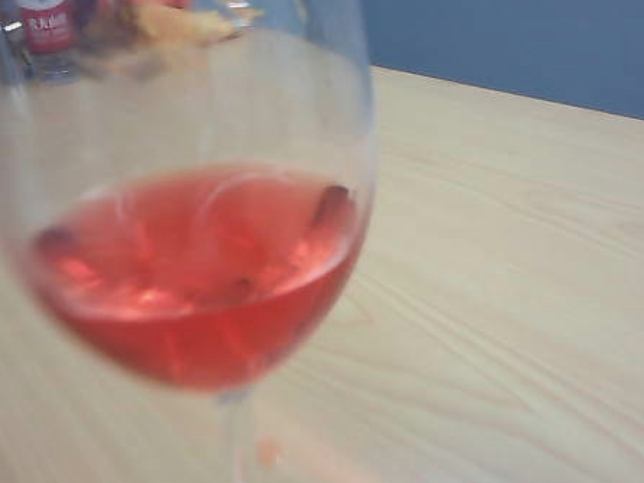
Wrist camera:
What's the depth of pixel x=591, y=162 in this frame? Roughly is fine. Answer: Roughly 0.49 meters.
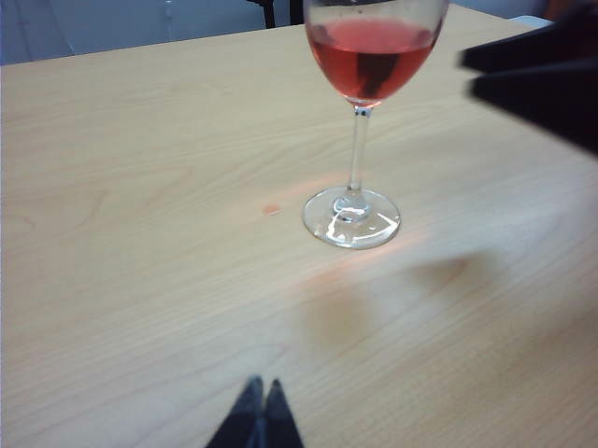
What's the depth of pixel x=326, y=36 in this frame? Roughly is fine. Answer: Roughly 0.21 meters.
